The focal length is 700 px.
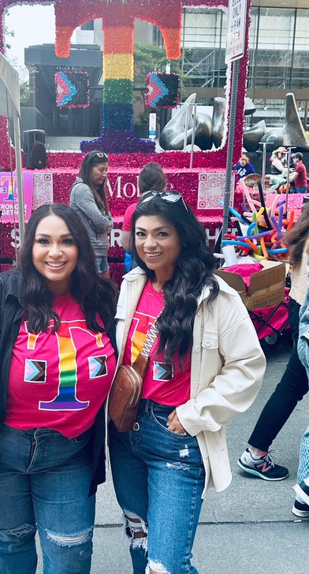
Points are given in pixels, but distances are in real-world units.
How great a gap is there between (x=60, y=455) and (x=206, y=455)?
0.49m

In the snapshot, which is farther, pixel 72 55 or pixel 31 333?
pixel 72 55

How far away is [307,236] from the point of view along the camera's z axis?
373 centimetres

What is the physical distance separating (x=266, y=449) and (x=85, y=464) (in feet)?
5.97

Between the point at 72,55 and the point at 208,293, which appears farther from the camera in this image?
the point at 72,55

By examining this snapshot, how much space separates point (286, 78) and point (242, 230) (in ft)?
128

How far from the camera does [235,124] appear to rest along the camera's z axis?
25.7 ft

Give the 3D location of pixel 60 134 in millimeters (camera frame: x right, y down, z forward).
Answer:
(-1347, -2181, 9877)

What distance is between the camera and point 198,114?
16.0 metres

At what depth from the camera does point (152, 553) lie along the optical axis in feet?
7.32

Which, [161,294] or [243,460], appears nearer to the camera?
[161,294]

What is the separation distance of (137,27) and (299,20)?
11.2m

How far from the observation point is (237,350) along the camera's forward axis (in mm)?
2288

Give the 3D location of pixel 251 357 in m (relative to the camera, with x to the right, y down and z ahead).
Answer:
(0.31, 0.23, 2.30)

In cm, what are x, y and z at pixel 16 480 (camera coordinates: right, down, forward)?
(-47, 65, 236)

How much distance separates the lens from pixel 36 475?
2.38 metres

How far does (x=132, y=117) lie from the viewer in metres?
8.62

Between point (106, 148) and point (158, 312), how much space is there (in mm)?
6479

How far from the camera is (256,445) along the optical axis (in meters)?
3.99

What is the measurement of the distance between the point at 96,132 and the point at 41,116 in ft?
7.50

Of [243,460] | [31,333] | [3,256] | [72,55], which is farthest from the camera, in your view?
[72,55]

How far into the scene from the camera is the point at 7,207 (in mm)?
7654

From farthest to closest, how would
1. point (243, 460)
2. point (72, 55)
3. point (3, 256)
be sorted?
1. point (72, 55)
2. point (3, 256)
3. point (243, 460)
